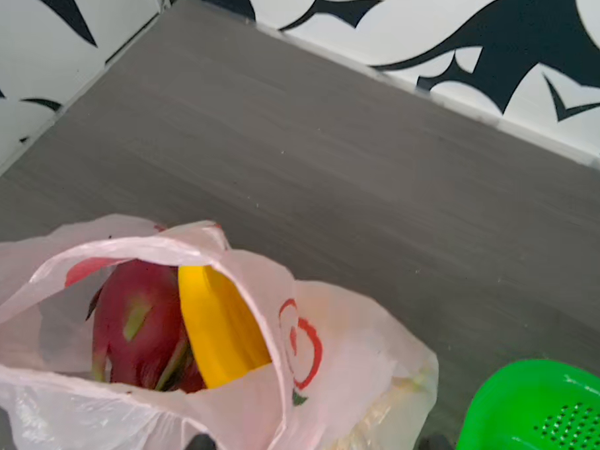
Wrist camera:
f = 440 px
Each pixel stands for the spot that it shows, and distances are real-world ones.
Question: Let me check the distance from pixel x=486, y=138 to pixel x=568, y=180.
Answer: 0.103m.

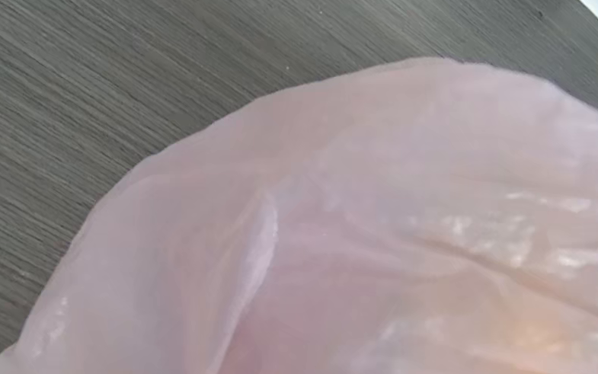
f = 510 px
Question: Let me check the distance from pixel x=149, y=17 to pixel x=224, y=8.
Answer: 0.046m.

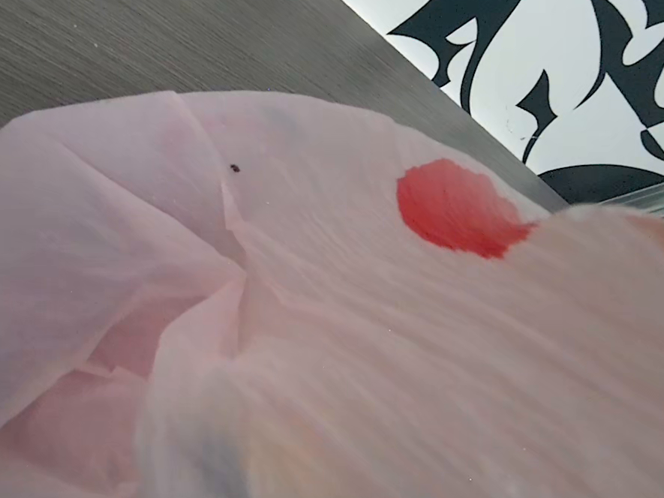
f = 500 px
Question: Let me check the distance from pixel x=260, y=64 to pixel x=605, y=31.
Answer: 0.458m.

